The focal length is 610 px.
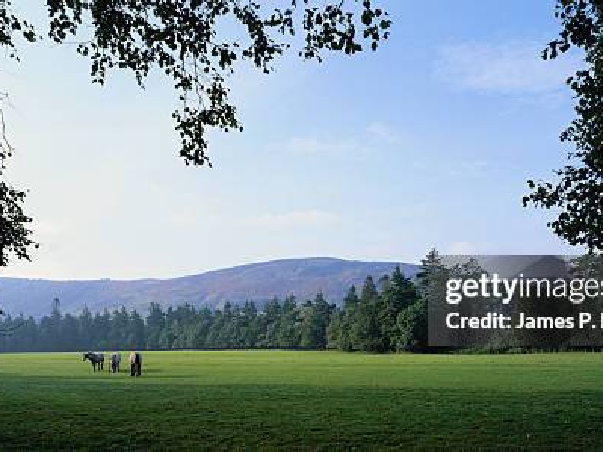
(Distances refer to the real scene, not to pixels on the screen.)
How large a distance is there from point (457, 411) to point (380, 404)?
344cm

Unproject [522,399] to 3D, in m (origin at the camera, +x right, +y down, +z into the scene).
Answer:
(9.09, 7.16, 24.65)

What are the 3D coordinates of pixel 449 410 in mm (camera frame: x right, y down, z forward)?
(5272, 6556, 21444)

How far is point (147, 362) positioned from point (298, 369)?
2749cm

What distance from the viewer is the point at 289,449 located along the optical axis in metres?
15.1

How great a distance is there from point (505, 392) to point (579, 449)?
13.9 m

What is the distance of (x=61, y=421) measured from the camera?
65.8 feet

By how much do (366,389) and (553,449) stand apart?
52.6 ft

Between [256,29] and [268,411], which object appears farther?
[268,411]

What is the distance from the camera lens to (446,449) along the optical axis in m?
14.8

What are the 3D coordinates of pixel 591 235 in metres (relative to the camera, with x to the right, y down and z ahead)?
(8.36, 0.26, 17.10)

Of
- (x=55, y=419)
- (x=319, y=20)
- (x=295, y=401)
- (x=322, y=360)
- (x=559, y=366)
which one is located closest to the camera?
(x=319, y=20)

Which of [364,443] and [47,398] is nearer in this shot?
[364,443]

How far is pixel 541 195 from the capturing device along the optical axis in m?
17.6

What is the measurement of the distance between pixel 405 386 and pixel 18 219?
22349mm

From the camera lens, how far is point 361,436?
1664cm

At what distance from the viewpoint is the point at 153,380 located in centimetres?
3970

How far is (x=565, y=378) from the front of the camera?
3611cm

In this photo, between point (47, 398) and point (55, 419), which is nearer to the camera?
point (55, 419)

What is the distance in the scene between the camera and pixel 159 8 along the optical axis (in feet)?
36.9

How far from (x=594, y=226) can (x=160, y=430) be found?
13681mm

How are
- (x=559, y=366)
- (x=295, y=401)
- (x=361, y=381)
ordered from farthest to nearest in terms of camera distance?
1. (x=559, y=366)
2. (x=361, y=381)
3. (x=295, y=401)

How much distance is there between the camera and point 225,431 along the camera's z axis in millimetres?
17649
